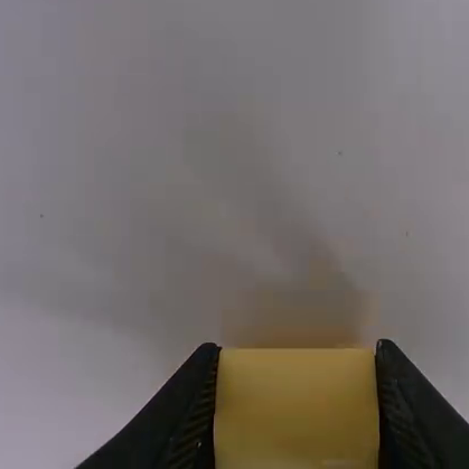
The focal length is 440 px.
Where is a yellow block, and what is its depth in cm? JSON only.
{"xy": [294, 407], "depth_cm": 8.3}
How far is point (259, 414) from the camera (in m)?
0.08
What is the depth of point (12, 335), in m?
0.10
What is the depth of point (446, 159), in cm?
8.5
